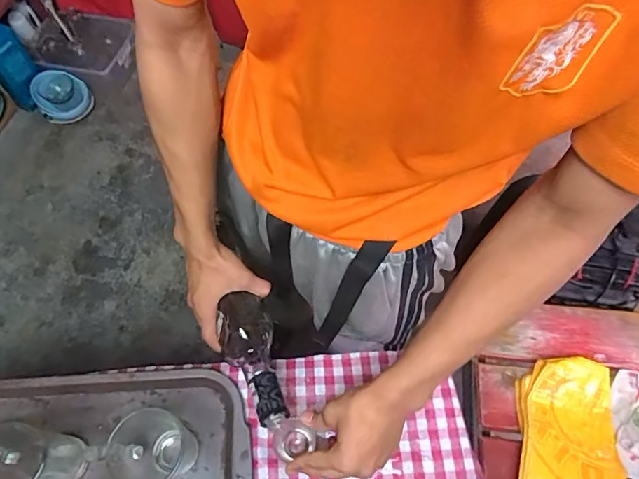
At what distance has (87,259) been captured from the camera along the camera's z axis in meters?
1.390

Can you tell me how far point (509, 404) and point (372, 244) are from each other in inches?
21.29

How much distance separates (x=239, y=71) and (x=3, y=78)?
1.416 meters

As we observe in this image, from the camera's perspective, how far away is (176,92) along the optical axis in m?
0.427

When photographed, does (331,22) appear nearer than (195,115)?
Yes

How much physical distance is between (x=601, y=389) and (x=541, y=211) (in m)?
0.621

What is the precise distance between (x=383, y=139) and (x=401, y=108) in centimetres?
3.7

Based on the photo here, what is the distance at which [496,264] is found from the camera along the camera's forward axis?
0.370 meters

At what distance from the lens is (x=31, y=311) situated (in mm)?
1313

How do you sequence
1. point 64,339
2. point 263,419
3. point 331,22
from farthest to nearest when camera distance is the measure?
point 64,339, point 263,419, point 331,22

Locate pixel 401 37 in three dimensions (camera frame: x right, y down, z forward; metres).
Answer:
(0.047, -0.116, 0.262)

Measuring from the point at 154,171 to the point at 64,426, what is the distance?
44.06 inches

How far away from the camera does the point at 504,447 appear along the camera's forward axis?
2.578ft

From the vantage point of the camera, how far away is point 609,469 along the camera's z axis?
71.5 centimetres

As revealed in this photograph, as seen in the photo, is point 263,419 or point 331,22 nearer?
point 331,22

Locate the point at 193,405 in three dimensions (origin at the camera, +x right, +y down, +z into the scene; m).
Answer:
(-0.154, 0.203, 0.560)

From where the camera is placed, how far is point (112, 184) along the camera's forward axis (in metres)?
1.512

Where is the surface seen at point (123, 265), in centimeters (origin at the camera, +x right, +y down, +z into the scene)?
(-59.1, 7.9, 138.5)

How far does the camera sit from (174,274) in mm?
1371

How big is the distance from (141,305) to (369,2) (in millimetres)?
1250

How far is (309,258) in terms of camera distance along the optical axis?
0.505m

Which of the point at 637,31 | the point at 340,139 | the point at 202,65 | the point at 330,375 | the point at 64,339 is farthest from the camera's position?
the point at 64,339

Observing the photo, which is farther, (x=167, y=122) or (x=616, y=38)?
(x=167, y=122)
